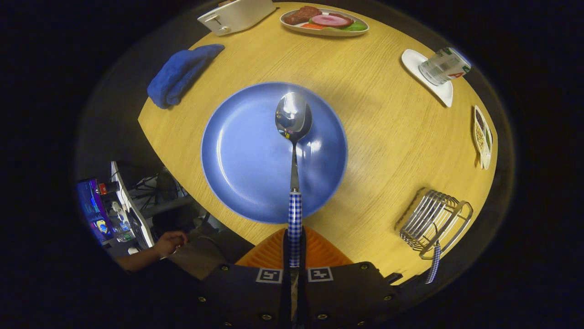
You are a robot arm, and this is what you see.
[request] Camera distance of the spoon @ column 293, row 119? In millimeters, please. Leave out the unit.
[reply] 150
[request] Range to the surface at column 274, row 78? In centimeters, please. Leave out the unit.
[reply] 19.6
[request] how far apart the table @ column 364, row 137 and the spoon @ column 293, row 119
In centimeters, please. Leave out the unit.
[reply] 10.5
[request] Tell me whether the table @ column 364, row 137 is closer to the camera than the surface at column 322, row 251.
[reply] No
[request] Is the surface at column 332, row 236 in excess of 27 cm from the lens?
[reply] No
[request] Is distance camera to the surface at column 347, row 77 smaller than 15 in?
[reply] Yes
